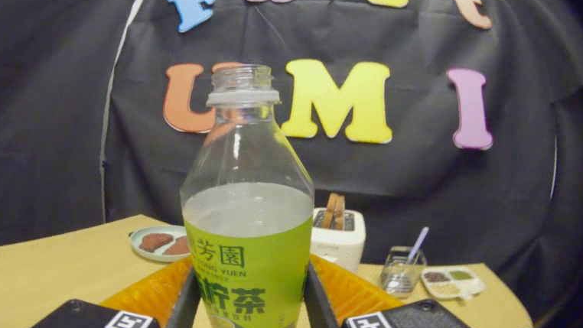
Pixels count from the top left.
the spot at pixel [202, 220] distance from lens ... 0.093 meters
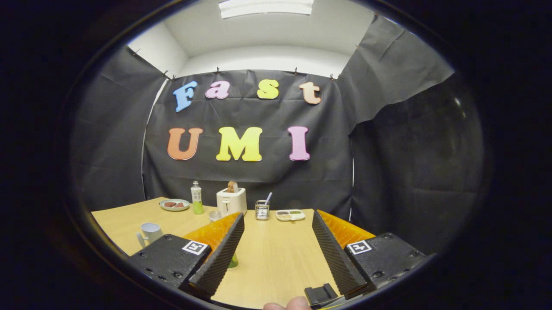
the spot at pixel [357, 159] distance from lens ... 0.880 meters
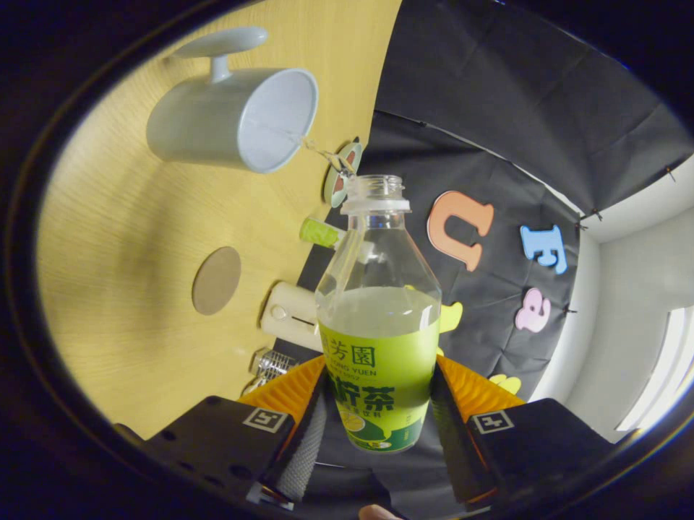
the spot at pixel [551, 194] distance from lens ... 0.858 meters
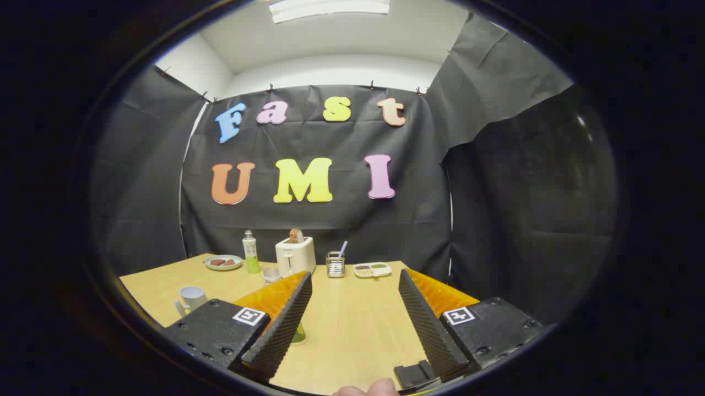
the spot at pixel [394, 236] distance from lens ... 0.943 meters
